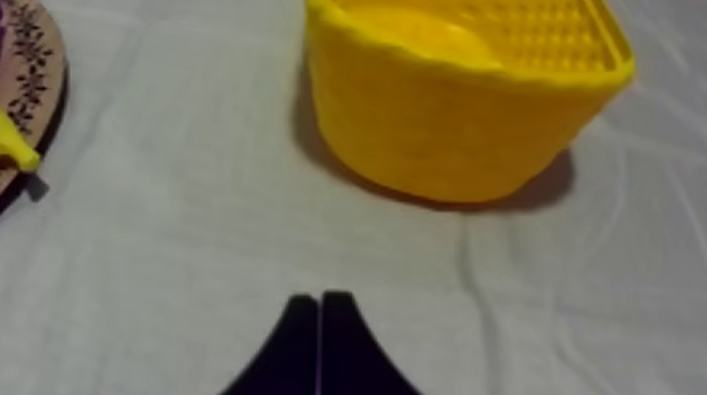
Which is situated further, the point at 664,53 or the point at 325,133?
the point at 664,53

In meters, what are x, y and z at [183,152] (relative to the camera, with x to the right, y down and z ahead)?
(-0.095, -0.025, 0.339)

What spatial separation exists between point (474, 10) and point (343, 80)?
0.210 metres

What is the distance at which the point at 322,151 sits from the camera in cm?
36.2

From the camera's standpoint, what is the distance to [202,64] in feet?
1.286

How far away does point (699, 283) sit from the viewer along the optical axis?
1.152ft

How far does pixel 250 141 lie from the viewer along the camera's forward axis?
356 mm

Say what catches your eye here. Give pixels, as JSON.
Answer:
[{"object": "basket", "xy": [461, 59]}]

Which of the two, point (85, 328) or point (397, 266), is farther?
point (397, 266)

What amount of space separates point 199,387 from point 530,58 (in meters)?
0.311

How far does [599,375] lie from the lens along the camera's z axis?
297 millimetres

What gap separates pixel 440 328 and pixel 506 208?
3.83 inches

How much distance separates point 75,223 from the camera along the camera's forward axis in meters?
0.294

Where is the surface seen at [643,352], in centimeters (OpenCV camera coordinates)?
(16.1, 8.7, 31.1)

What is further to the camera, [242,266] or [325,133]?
[325,133]

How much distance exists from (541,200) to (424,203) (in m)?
0.078

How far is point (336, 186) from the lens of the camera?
1.140 ft

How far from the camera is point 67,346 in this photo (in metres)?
0.251
